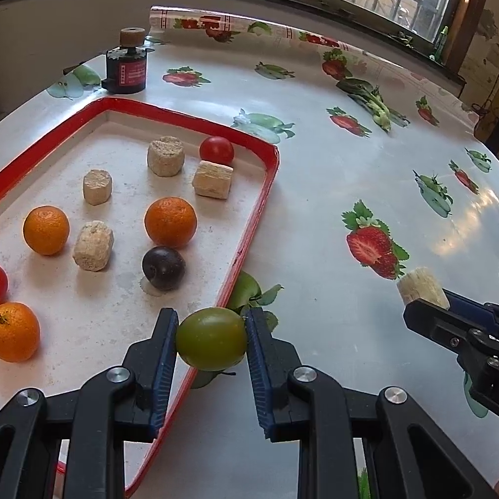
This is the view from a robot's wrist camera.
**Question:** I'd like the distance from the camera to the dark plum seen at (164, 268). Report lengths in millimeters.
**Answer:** Approx. 185 mm

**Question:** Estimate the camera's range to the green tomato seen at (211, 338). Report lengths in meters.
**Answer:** Approx. 0.11 m

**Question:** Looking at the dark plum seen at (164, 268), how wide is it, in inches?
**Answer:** Approx. 1 in

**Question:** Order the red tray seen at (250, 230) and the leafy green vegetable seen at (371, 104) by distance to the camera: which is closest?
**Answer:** The red tray

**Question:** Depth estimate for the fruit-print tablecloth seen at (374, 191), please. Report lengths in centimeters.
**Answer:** Approx. 31 cm

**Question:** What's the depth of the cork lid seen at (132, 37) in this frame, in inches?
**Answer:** Approx. 13 in

